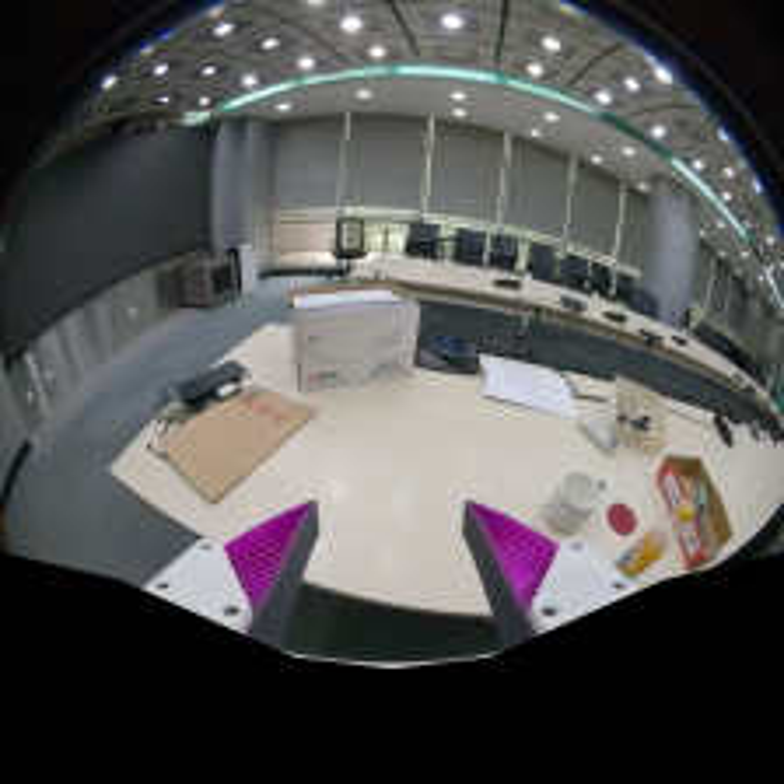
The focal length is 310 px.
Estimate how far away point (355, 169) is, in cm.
410.2
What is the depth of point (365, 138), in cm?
375.6
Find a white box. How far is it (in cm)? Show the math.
Pixel: (355, 337)
Opposite edges: (291, 341), (417, 329)
Apparent size = √((417 − 291)² + (341 − 329)²) = 127 px
True size ≈ 32.2 cm
Distance = focal length × true size ÷ apparent size = 310 × 32.2 ÷ 127 = 78.6 cm
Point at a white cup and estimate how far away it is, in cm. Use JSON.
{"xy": [572, 505], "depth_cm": 43.5}
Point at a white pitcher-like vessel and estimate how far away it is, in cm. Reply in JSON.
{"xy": [635, 418], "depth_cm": 65.1}
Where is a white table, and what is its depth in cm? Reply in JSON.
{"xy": [404, 456], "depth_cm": 62.8}
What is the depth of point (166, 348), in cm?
254.6
